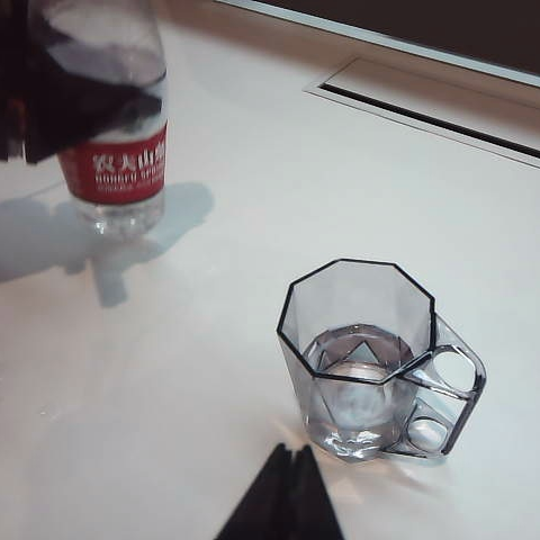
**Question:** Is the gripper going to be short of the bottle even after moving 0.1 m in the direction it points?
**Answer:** Yes

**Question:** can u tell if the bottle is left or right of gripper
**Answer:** Left

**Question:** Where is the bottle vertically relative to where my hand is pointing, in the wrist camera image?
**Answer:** Up 0.039 m

